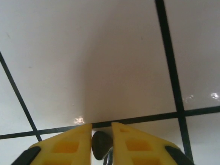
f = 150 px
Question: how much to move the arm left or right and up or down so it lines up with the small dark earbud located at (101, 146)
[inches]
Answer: Left: 0.0 inches, down: 0.3 inches

